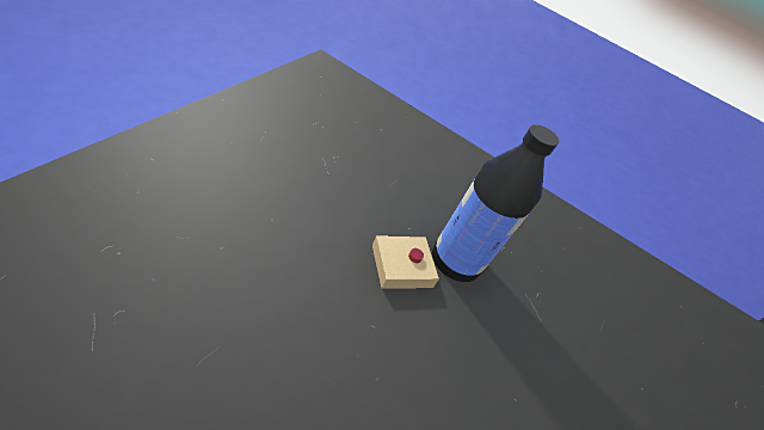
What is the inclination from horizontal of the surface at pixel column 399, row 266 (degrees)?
0°
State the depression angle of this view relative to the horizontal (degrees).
45°
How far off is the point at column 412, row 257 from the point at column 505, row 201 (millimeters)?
126 millimeters
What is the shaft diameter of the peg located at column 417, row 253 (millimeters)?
17 millimeters
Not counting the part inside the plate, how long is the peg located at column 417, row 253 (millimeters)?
7 millimeters
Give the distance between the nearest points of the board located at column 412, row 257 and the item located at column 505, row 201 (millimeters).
12 millimeters
